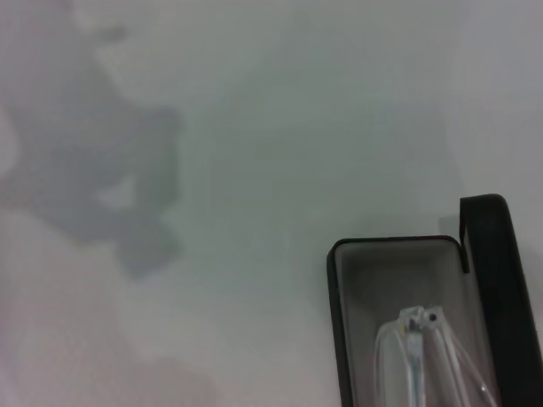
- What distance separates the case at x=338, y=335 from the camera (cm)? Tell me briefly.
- Approximately 25.9 centimetres.
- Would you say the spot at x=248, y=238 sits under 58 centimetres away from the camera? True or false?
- true
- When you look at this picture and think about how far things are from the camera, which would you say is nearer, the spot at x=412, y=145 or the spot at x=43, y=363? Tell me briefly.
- That's the spot at x=43, y=363.
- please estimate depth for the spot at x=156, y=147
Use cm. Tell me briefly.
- Looks like 29.0 centimetres.
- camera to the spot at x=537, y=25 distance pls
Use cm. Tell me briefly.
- 35.0 centimetres or so.
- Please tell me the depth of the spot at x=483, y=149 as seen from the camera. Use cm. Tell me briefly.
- I'd estimate 31.5 centimetres.
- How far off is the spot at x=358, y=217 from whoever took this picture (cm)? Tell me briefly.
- Somewhere near 29.1 centimetres.
